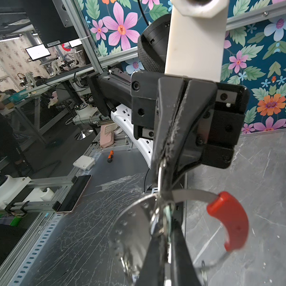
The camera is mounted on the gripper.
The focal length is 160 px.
(1) Can you tell how far the point at [217, 41] is from the camera?
1: 5.2 cm
2: 2.4 cm
3: 11.2 cm
4: 24.0 cm
Solution: 3
(2) Give the depth of the point at [213, 255] relative to the camera.
1: 11.9 cm
2: 37.1 cm
3: 21.1 cm
Solution: 2
(3) Say the depth of the point at [3, 243].
1: 146.9 cm
2: 71.3 cm
Solution: 2
(4) How much distance separates the camera from the point at [17, 185]?
1: 474.3 cm
2: 148.9 cm
3: 83.5 cm
4: 265.8 cm
Solution: 3
(5) Camera distance of the point at [95, 32]?
1: 60.6 cm
2: 111.2 cm
Solution: 1
